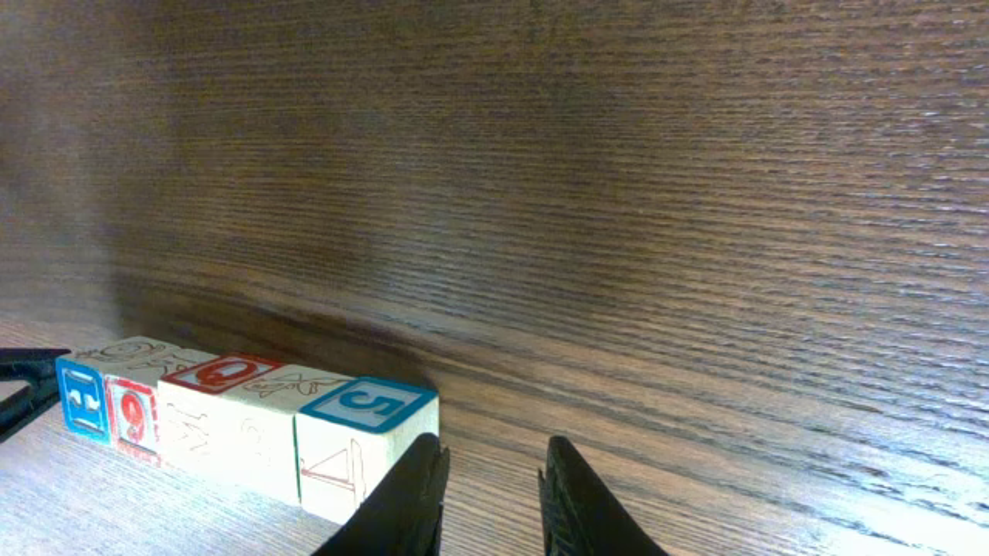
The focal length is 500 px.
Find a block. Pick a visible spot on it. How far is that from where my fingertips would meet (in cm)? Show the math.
Where the fingertips would meet: at (489, 460), depth ≈ 9.5 cm
Block: at (359, 425), depth ≈ 13.1 cm
Forward = object depth - fingertip depth = 13.1 - 9.5 = 3.6 cm
Right of the fingertips ≈ -3.4 cm
Down from the fingertips ≈ 0.4 cm
Distance = √(forward² + right² + down²) = √(3.6² + (-3.4)² + 0.4²) = 5.0 cm
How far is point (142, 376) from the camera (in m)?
0.17
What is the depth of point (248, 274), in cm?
18.2
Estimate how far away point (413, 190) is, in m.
0.15
